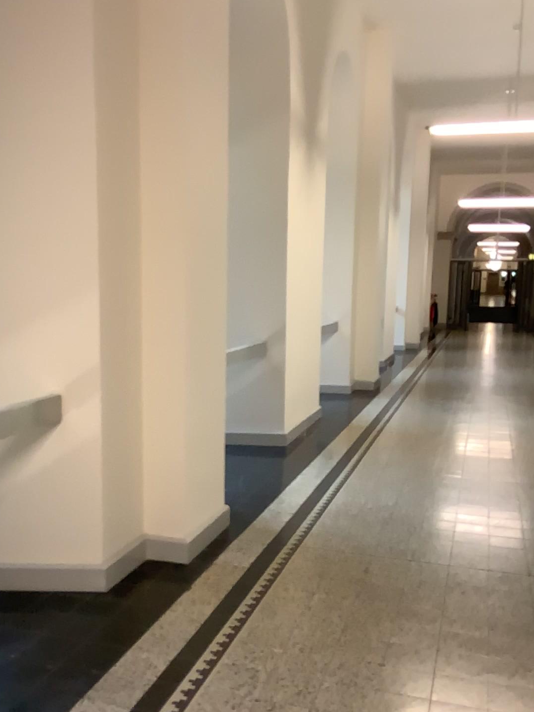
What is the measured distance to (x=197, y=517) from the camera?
444 centimetres

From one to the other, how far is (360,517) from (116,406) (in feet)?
6.22

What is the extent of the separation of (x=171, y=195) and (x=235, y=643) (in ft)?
7.34

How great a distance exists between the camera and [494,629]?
3407mm

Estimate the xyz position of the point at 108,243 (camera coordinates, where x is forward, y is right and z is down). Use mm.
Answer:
(3710, -744, -528)

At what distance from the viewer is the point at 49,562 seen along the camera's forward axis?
372cm

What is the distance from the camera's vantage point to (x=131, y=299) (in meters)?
3.91

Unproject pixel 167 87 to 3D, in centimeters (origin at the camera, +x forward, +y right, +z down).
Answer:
(403, -50, -135)

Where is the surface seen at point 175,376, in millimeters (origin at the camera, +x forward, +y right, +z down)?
(4204, -490, 112)

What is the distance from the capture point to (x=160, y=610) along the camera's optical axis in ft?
11.6

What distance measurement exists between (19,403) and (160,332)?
86 cm

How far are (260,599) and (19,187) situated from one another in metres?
2.20

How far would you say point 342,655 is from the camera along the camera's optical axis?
3135 mm

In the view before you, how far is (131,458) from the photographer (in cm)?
396

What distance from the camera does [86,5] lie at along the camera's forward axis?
11.4 ft

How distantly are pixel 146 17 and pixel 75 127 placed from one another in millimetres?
795

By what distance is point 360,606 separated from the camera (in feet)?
11.8
